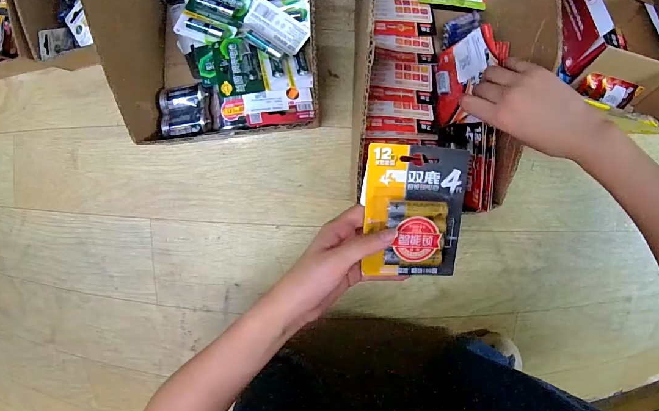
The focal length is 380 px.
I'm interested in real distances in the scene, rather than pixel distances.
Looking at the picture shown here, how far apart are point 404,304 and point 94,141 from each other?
498mm

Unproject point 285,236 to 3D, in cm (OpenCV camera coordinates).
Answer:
(-5.6, 3.9, 47.3)

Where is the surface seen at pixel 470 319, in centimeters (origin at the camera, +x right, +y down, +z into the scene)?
(20.0, 16.6, 49.8)

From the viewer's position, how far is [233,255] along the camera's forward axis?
0.475m

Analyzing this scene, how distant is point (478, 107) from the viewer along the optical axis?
0.287 m

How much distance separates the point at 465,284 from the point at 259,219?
0.290 metres

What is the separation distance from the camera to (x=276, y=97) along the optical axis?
40.8 centimetres

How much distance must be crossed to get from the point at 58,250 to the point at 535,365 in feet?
2.627

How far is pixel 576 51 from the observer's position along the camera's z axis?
36.7cm

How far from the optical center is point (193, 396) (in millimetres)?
270

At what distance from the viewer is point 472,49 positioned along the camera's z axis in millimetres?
358

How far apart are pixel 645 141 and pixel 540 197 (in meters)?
0.269

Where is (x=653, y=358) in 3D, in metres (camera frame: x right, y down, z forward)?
(0.670, 0.334, 0.521)

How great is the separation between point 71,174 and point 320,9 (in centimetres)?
43.4

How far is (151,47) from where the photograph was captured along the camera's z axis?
400mm

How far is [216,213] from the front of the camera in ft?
1.549

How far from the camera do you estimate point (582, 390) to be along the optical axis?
0.529 metres
